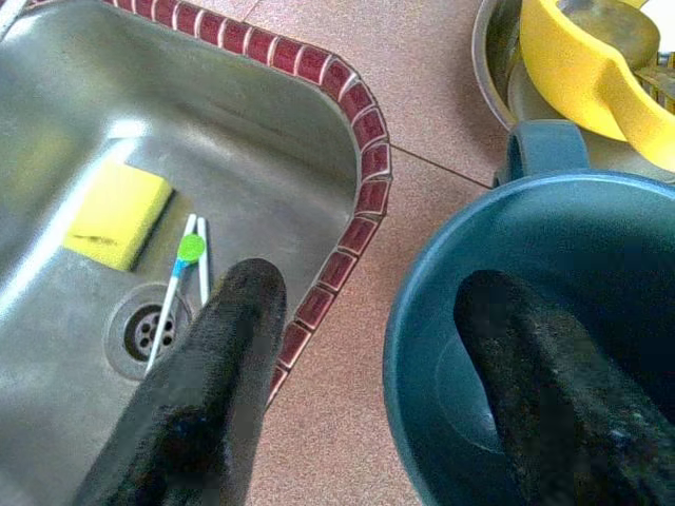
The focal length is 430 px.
[request] Estimate the true distance between pixel column 561, row 337 and pixel column 350, row 224. (Unit: inches) Leave out the unit.
[reply] 5.5
[request] Determine the distance from pixel column 66, row 375 to pixel column 439, row 57. (Unit: inches) Leave out the unit.
[reply] 15.4
[request] please estimate depth for pixel column 561, row 337
(Unit: inches) Leave out the unit.
[reply] 2.7
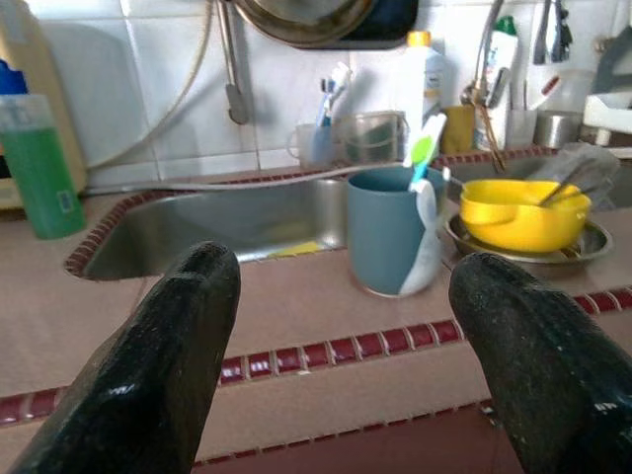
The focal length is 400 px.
[request] Estimate the true distance between pixel column 355, row 152 and pixel column 20, row 174. (Unit: inches) Leave out the unit.
[reply] 18.9
[request] Determine the distance from pixel column 560, row 116 to pixel column 499, row 281. (Unit: inches) Leave out the unit.
[reply] 34.5
[request] please estimate depth for pixel column 20, row 174
(Unit: inches) Leave out the unit.
[reply] 18.2
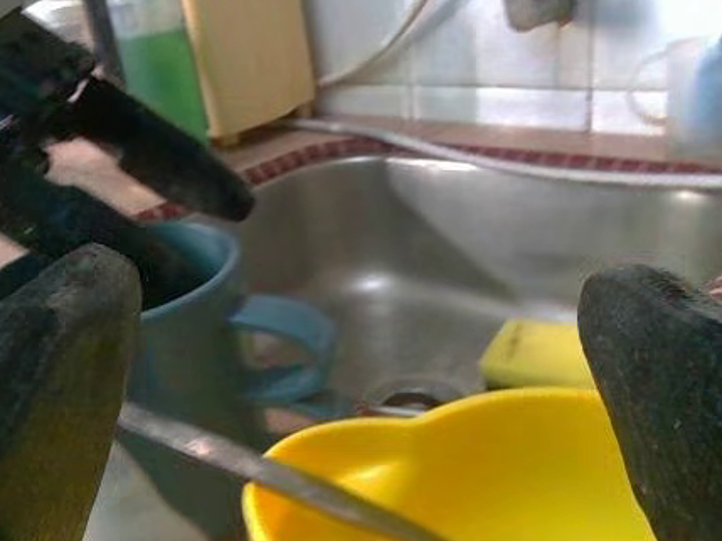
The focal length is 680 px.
[request] Estimate the true distance between pixel column 616, row 184 and pixel column 537, row 302. (Unit: inches) Leave out the unit.
[reply] 5.1
[request] Determine the distance from pixel column 694, row 10 to pixel column 76, row 391. (Unit: inches) Leave out the unit.
[reply] 21.7
[request] please estimate depth for pixel column 616, row 184
(Unit: inches) Leave out the unit.
[reply] 19.7
